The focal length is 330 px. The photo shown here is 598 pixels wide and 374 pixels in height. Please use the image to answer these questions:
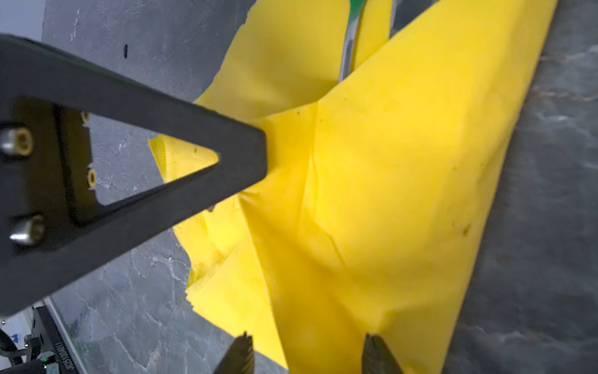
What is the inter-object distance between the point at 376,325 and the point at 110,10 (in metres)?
0.33

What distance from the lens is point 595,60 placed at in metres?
0.08

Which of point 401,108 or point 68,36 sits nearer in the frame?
point 401,108

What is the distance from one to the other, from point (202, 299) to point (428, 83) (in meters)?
0.14

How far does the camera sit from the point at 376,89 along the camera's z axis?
10.0 cm

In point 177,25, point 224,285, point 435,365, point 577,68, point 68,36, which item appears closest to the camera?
point 577,68

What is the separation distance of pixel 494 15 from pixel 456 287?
2.75 inches

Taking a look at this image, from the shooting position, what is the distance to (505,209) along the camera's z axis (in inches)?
3.64

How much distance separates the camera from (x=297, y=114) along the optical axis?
0.374 ft

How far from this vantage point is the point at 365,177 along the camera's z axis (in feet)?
0.34

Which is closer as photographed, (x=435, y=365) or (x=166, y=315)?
(x=435, y=365)

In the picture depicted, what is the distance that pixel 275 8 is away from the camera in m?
0.14

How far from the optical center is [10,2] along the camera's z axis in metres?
0.44

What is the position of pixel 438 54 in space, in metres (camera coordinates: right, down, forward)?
(0.039, -0.034, 0.089)

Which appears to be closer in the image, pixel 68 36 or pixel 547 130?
pixel 547 130

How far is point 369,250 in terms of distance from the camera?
0.10 m

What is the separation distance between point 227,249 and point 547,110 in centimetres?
13.3

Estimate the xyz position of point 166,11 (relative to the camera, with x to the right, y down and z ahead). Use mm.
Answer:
(-91, -114, 224)

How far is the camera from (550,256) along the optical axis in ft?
0.28

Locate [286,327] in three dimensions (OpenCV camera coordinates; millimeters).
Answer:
(-4, 41, 107)

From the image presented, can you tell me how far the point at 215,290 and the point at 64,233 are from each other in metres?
0.07

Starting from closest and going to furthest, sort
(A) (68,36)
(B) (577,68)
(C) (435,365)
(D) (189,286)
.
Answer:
(B) (577,68), (C) (435,365), (D) (189,286), (A) (68,36)
